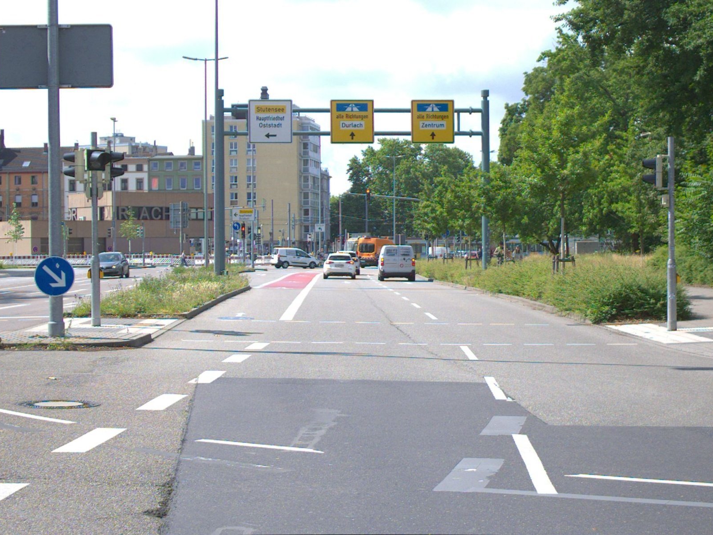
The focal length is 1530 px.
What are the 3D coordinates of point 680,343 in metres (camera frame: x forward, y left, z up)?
(23.97, -5.08, -1.19)

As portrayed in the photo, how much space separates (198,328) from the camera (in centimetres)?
2671

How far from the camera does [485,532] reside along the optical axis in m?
8.01

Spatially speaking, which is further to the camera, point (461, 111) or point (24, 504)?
point (461, 111)

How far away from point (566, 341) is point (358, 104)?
123 ft

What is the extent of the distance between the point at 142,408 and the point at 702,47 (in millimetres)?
38494

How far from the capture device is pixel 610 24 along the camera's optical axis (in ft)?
162

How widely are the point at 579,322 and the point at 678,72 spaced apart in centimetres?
2284

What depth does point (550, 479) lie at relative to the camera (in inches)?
386

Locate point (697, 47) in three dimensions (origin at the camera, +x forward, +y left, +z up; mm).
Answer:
(49228, -11011, 7041)

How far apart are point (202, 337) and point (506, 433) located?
1294 cm

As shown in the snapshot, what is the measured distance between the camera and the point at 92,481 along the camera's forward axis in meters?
9.57

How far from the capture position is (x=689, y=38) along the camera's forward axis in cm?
5111

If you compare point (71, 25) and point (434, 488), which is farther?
point (71, 25)

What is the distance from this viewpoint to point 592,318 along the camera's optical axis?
31.8 metres

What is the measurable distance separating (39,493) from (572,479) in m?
3.38

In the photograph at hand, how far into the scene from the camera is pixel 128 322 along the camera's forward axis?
27464mm

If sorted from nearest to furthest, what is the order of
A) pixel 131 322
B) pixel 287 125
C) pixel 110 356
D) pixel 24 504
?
1. pixel 24 504
2. pixel 110 356
3. pixel 131 322
4. pixel 287 125

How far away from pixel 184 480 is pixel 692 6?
3961 cm

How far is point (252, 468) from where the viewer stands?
33.3 feet

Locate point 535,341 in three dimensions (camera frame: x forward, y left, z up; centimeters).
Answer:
(2446, -287, -118)

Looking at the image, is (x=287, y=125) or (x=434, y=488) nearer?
(x=434, y=488)

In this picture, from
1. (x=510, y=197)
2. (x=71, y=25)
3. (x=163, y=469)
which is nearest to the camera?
(x=163, y=469)
